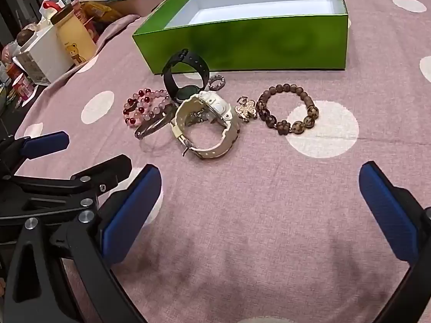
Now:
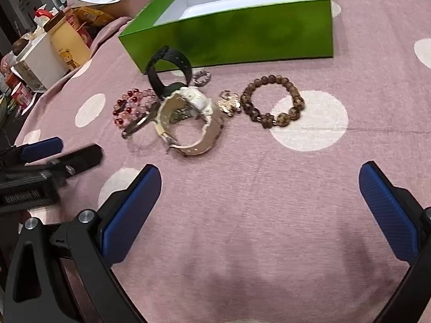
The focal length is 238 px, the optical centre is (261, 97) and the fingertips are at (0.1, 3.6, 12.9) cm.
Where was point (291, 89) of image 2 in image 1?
[305, 99]
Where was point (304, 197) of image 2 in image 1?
[319, 200]
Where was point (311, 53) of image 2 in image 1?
[323, 64]
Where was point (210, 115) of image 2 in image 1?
[229, 120]
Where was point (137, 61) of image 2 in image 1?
[149, 61]
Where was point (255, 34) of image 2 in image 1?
[269, 42]
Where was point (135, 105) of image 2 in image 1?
[147, 105]
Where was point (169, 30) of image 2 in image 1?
[184, 33]
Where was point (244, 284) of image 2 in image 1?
[259, 282]
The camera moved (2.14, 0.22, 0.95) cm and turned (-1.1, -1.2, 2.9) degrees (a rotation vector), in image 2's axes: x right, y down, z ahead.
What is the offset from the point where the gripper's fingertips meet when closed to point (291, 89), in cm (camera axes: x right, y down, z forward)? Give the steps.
Match in image 1: (305, 99)
Lens distortion: small
Corrected for the turn = (305, 99) rotated by (1.1, 1.2, -2.9) degrees = (310, 92)
Disparity in x = 310 - 291 = 19 px
Pixels from centre = 310 - 261 = 49 px
Depth = (focal length × move right - pixels from centre × move ahead) / disparity = (238 × 2.14 - 49 × 0.95) / 19 = (509.32 - 46.55) / 19 = 462.77 / 19 = 24.4 cm
Right of the camera = (x - centre x) × depth / focal length = (291 - 261) × 24.4 / 238 = 3.1 cm
Down from the camera = (y - centre y) × depth / focal length = (89 - 97) × 24.4 / 238 = -0.8 cm
From the fingertips = (right, down, depth) - fingertips = (3.1, -0.8, 24.4) - (0.1, 3.6, 12.9) = (3.0, -4.4, 11.5) cm
Between the fingers? no
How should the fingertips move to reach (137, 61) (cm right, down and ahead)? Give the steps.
Match in image 1: (149, 61)
Lens distortion: too large to triangulate
Depth ≈ 30.8 cm
Right of the camera ≈ -17.9 cm
Down from the camera ≈ -5.2 cm
From the fingertips = (right, down, depth) - fingertips = (-17.9, -5.2, 30.8) - (0.1, 3.6, 12.9) = (-18.0, -8.8, 17.9) cm
Between the fingers? no
